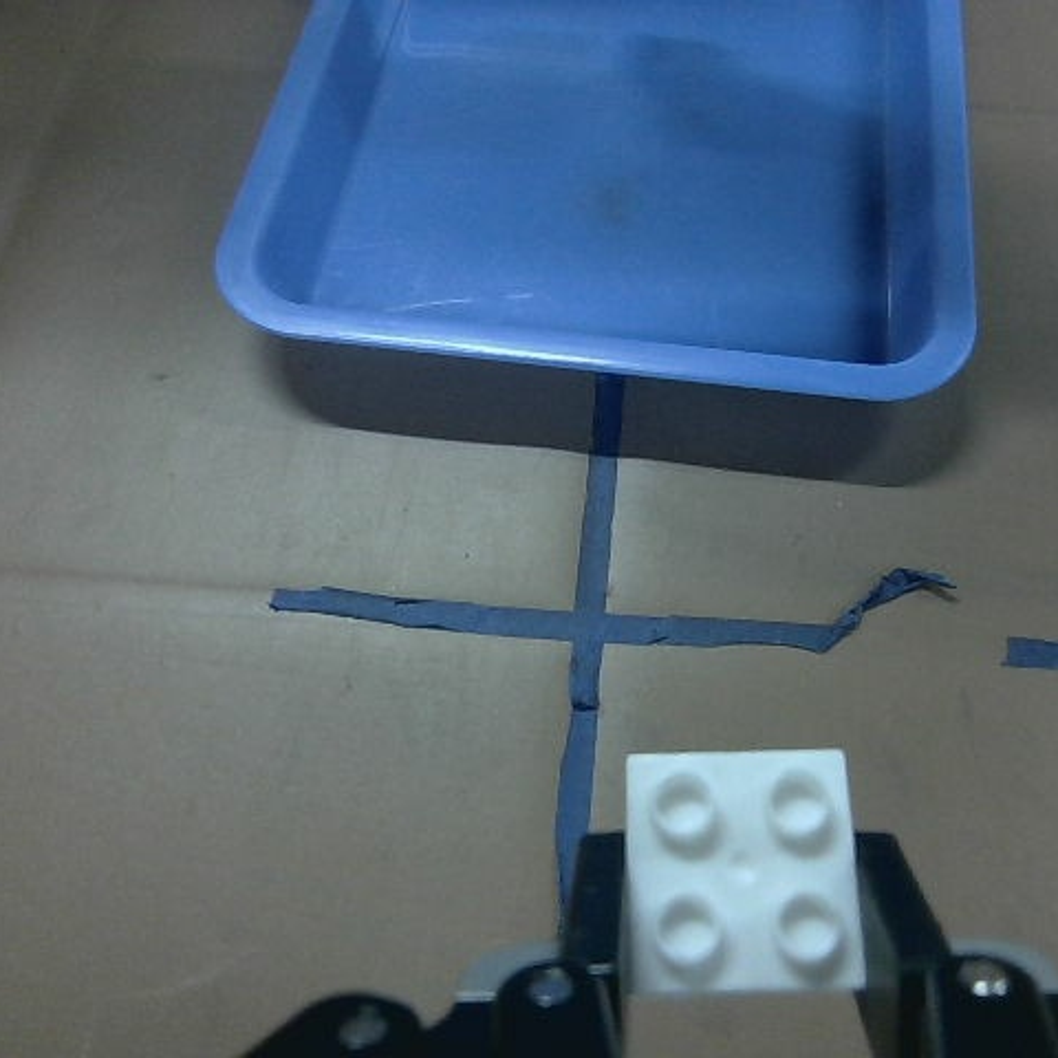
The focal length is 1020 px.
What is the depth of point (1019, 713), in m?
0.320
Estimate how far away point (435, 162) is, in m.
0.416
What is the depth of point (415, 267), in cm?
39.1
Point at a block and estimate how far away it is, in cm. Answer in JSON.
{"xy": [741, 876], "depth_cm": 14.0}
